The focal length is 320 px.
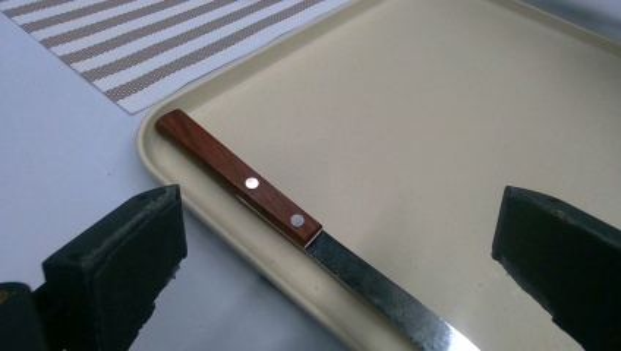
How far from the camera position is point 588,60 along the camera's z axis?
0.297 meters

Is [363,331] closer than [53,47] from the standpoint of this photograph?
Yes

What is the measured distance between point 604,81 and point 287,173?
1.002 feet

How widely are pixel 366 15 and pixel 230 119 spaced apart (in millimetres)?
175

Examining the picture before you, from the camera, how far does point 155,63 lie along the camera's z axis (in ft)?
0.669

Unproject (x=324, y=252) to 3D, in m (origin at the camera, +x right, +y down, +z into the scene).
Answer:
(0.006, 0.033, 0.136)

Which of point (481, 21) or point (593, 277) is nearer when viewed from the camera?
point (593, 277)

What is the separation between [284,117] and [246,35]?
0.092 meters

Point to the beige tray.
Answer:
[440,110]

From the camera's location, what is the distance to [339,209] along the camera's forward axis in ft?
0.516

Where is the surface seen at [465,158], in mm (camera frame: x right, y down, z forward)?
(94, -10, 193)

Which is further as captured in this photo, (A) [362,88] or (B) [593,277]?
(A) [362,88]

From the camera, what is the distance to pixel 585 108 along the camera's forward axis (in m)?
0.248

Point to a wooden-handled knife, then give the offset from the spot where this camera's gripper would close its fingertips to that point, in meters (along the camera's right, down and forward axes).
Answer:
[242,179], offset (-0.041, -0.006, 0.033)

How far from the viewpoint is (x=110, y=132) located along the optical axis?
0.167m

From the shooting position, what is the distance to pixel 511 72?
0.865 feet

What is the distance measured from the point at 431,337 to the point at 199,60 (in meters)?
0.205

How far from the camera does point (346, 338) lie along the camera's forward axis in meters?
0.115

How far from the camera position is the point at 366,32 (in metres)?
0.262
